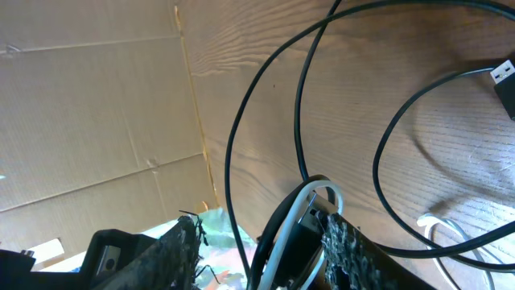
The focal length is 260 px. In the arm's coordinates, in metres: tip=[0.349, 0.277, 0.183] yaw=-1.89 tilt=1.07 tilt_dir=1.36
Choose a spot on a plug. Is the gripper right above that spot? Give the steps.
Plug: at (507, 93)
Going straight down, the gripper lands at: (505, 128)
Error right in the picture ≈ -0.007 m
Error up in the picture ≈ 0.022 m
Picture right, in the arm's axes = (cos(yaw), sin(yaw)) = (cos(-1.89), sin(-1.89)) = (-0.314, -0.949)
Picture up, in the arm's axes = (-sin(yaw), cos(yaw)) = (0.949, -0.314)
Move = error right × picture right + error up × picture up = -0.007 × (-0.314, -0.949) + 0.022 × (0.949, -0.314) = (0.023, 0.000) m
Goal = tip + move = (0.349, 0.277) + (0.023, 0.000) = (0.372, 0.277) m
Length of the move = √(0.023² + 0.000²) = 0.023 m
Lined up (within 0.02 m)? 0.023 ≥ 0.02, so no
